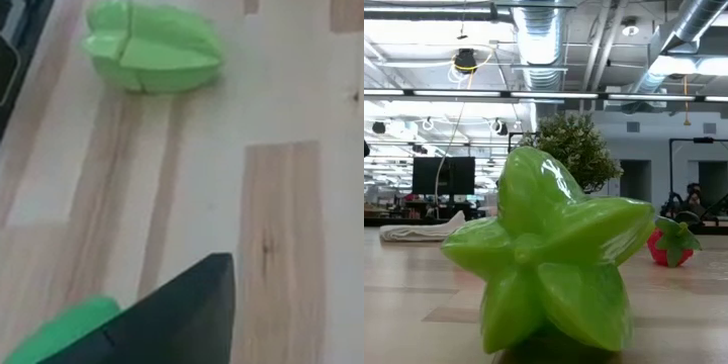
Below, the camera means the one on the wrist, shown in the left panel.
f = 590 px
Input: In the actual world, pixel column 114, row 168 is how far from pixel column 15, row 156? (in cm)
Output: 6.1
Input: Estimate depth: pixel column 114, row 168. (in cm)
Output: 31.4
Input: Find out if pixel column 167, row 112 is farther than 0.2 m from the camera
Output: Yes.
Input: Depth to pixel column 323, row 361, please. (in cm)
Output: 22.4
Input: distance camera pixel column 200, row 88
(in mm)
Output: 328
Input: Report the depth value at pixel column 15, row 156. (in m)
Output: 0.342
